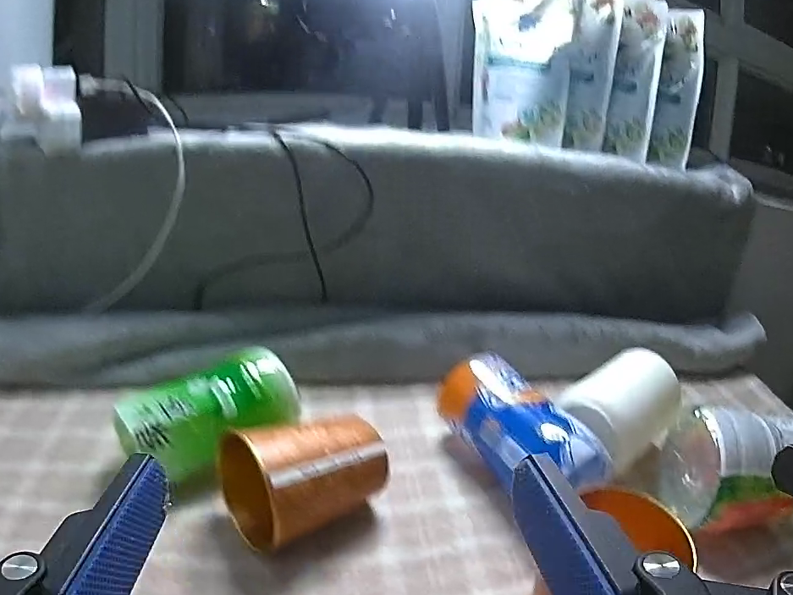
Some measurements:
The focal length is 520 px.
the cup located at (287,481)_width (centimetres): 6
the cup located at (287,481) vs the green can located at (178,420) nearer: cup
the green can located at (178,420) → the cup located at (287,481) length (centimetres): 8
